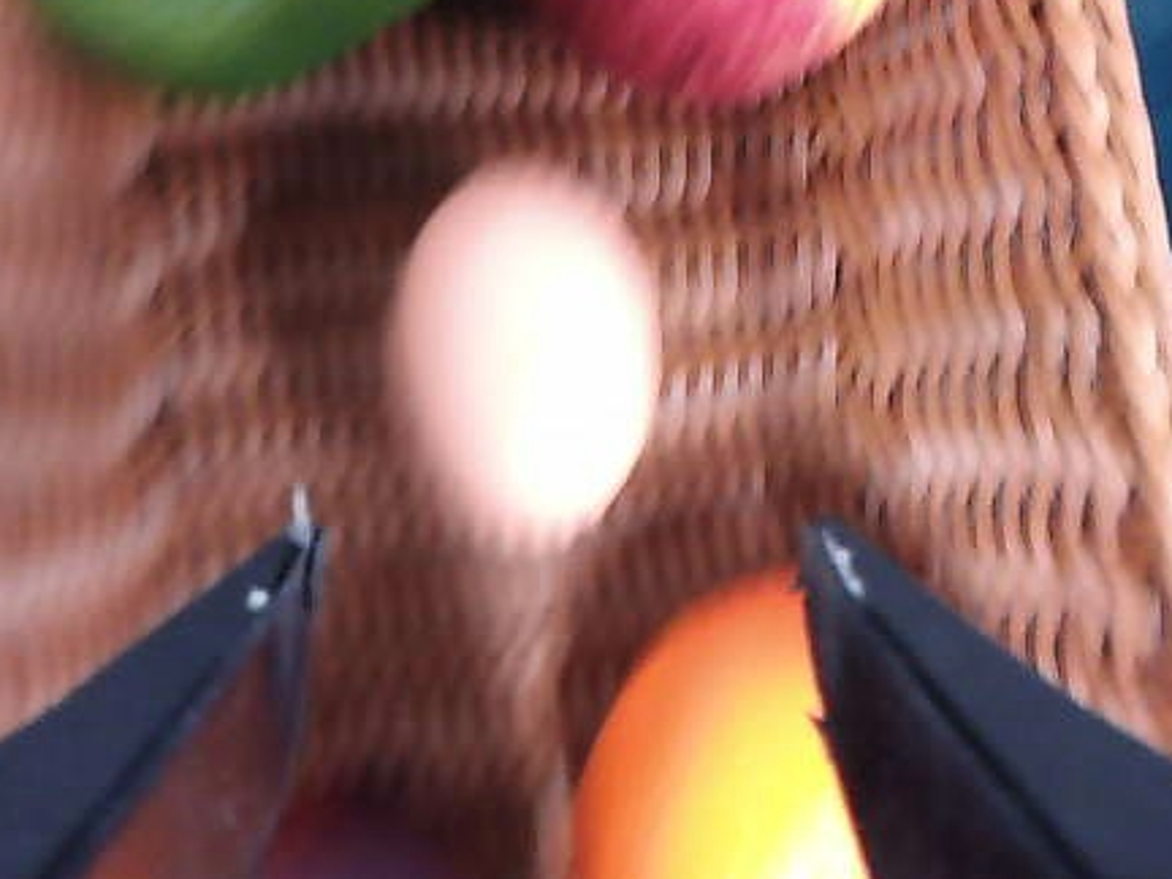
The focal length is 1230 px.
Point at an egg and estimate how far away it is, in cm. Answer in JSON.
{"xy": [524, 332], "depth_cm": 19.7}
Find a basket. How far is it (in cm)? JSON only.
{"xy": [109, 294], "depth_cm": 21.0}
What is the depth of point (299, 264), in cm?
22.8
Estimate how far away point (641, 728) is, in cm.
18.5
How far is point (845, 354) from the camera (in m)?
0.240
